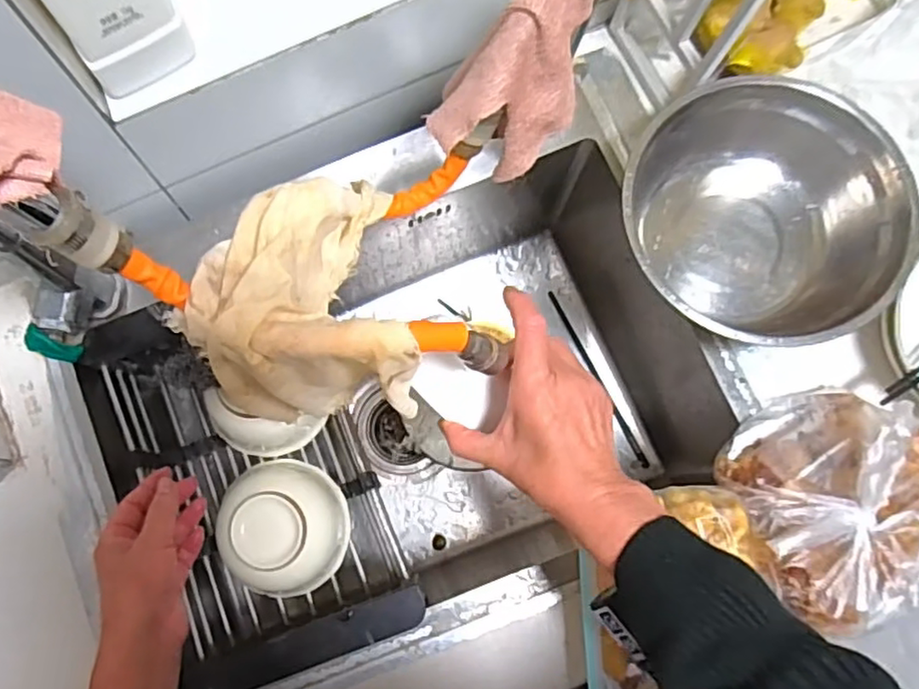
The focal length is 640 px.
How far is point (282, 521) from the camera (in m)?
0.583
